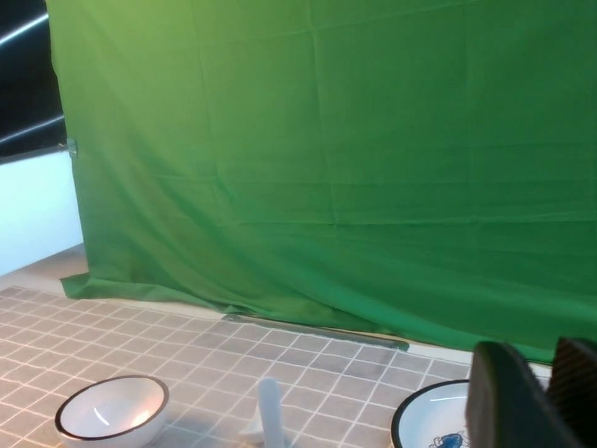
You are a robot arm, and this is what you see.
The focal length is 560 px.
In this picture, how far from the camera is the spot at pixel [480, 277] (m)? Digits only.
0.700
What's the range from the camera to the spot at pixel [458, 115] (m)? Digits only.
0.657
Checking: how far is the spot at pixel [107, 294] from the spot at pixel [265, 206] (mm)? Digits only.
359
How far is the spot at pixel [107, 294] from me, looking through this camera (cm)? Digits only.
99.4
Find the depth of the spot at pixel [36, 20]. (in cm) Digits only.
107.8
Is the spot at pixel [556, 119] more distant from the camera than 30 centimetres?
Yep
